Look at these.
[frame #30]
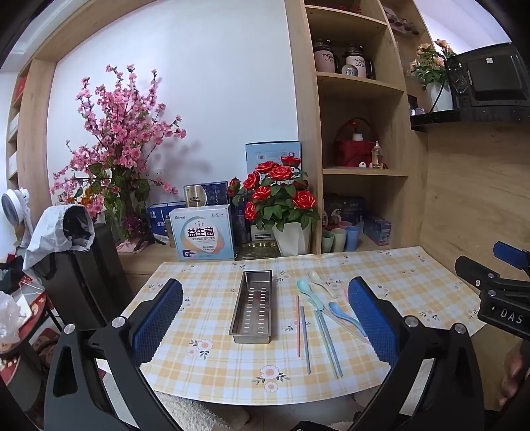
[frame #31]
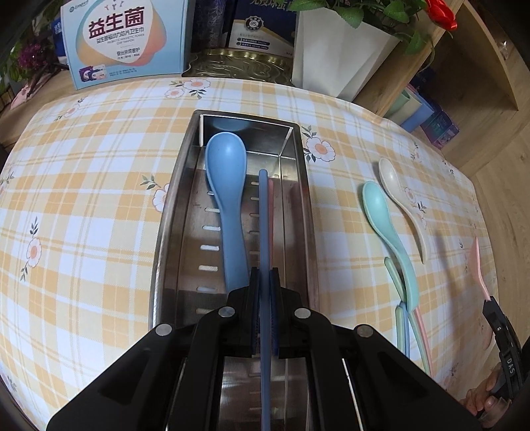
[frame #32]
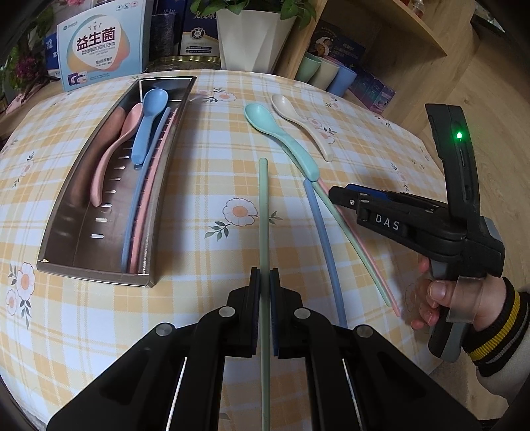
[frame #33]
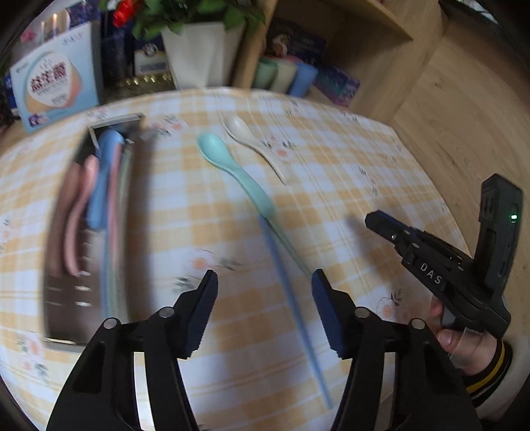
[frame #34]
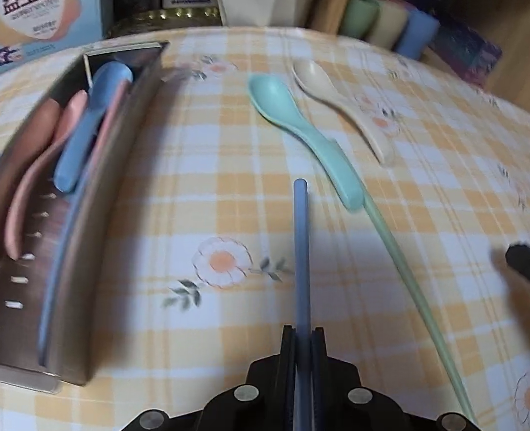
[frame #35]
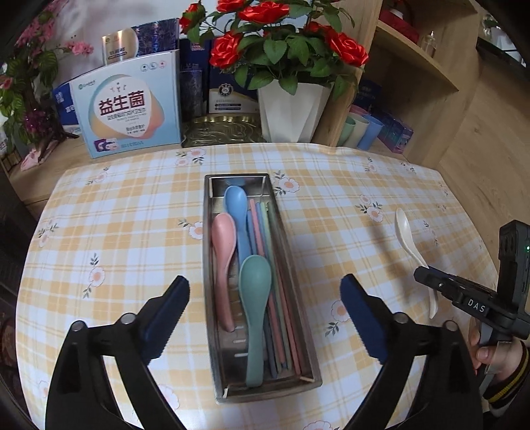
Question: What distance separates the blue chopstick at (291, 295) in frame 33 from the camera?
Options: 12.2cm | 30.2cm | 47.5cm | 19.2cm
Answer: 19.2cm

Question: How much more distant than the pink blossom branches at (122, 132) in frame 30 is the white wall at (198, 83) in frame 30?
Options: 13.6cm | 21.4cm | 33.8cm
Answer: 21.4cm

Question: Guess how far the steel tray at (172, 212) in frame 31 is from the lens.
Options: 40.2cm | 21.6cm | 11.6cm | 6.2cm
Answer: 11.6cm

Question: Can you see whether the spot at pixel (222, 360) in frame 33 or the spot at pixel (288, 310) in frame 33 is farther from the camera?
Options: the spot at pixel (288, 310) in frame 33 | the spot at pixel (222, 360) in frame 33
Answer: the spot at pixel (288, 310) in frame 33

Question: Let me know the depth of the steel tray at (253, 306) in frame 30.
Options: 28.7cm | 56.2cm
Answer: 56.2cm

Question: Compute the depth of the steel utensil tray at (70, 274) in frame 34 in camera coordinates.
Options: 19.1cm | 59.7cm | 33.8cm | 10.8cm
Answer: 10.8cm

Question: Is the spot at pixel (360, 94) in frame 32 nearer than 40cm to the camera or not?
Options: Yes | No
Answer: No

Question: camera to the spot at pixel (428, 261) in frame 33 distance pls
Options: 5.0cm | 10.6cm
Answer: 10.6cm

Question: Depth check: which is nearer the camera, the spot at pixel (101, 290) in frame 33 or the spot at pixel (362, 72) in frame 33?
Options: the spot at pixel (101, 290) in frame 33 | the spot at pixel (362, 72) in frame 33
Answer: the spot at pixel (101, 290) in frame 33

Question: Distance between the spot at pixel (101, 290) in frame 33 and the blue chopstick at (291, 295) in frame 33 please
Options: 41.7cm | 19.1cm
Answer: 19.1cm

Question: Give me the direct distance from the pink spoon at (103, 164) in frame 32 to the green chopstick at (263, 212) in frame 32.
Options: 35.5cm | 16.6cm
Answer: 16.6cm

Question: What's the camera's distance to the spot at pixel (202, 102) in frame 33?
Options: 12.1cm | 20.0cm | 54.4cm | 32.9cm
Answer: 32.9cm

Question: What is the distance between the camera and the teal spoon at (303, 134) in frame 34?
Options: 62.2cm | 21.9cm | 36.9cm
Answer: 21.9cm

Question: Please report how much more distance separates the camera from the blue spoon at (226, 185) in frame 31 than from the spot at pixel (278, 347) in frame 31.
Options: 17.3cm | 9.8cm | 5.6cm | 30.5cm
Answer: 9.8cm

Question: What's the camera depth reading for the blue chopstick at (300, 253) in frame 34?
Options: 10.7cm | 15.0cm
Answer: 15.0cm

